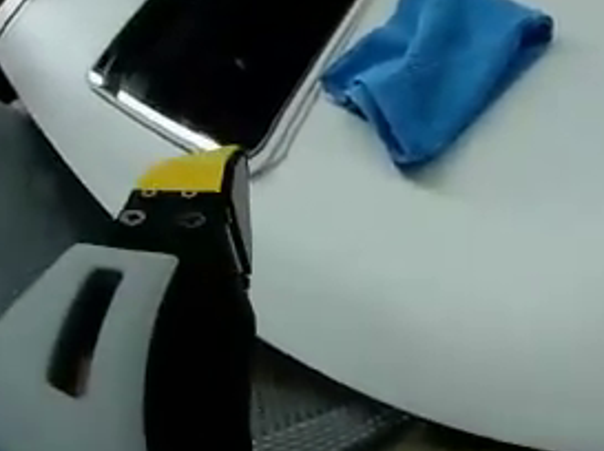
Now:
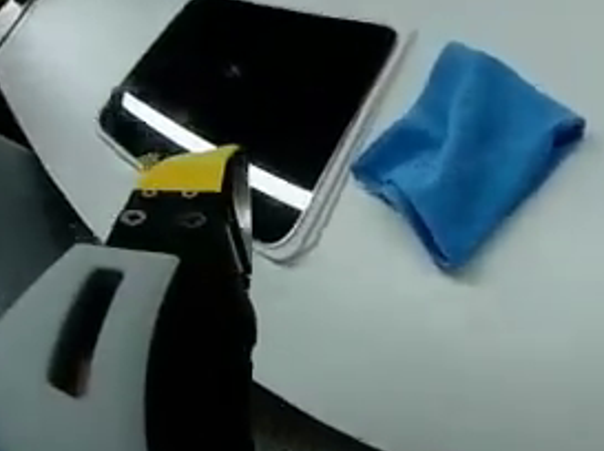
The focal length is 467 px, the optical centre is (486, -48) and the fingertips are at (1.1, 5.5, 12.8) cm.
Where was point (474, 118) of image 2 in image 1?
[443, 20]
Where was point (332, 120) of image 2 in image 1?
[308, 42]
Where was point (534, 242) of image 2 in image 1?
[501, 143]
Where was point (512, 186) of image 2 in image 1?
[477, 83]
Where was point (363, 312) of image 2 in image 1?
[325, 223]
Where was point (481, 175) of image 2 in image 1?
[445, 71]
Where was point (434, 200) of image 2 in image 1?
[396, 94]
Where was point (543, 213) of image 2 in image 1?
[510, 113]
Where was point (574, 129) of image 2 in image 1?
[541, 28]
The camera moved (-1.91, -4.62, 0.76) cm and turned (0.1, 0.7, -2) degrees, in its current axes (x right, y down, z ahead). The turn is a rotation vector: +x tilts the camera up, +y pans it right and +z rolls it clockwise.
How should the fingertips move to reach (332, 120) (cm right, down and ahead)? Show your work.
Same point in image 1: (308, 42)
Lens distortion: too large to triangulate
Estimated depth ≈ 23.6 cm
Right of the camera ≈ -8.5 cm
Down from the camera ≈ 9.3 cm
From the fingertips = (right, down, depth) − fingertips = (-8.5, 9.3, 23.6) − (1.1, 5.5, 12.8) = (-9.6, 3.8, 10.8) cm
Would closing now pinch that exact spot? no
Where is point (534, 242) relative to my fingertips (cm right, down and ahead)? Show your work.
Same point in image 1: (501, 143)
Lens distortion: too large to triangulate
Estimated depth ≈ 17.3 cm
Right of the camera ≈ 2.0 cm
Down from the camera ≈ 12.5 cm
From the fingertips = (right, down, depth) − fingertips = (2.0, 12.5, 17.3) − (1.1, 5.5, 12.8) = (0.9, 7.0, 4.5) cm
Would closing now pinch that exact spot? no
